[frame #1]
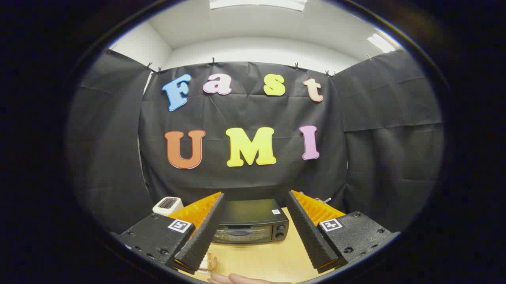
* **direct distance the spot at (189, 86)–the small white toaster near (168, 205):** 1.000 m
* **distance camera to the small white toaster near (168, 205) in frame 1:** 0.499 m
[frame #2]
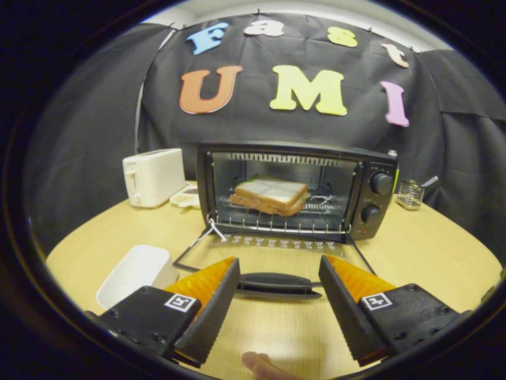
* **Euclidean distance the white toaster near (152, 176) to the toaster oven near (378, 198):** 0.511 m
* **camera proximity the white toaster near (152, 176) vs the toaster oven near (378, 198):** the toaster oven
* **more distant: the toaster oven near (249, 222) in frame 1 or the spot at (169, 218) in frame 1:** the toaster oven near (249, 222) in frame 1
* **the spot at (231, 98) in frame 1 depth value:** 0.903 m
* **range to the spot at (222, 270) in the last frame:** 0.121 m
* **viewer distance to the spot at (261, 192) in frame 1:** 0.845 m
